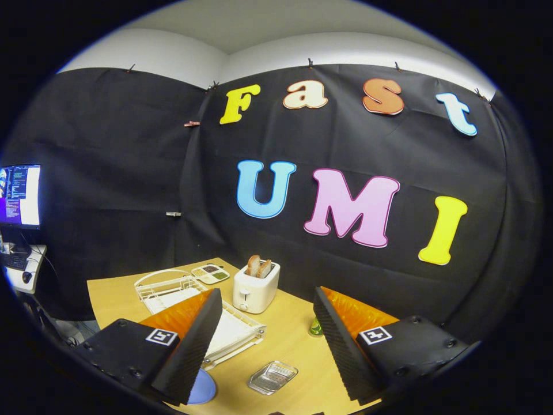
the white toaster at <255, 287> distance from viewpoint = 21.1 in
the wooden table at <295, 346> depth (from camera) = 15.9 in
depth of the point at <300, 343> = 16.5 in
Euclidean the wooden table at <295, 346>–the point at <266, 185> = 29.1 in
viewer distance to the point at <299, 253> = 30.6 in
distance from camera to the point at <299, 244> = 30.6 in
the point at <115, 170> camera depth = 28.3 in
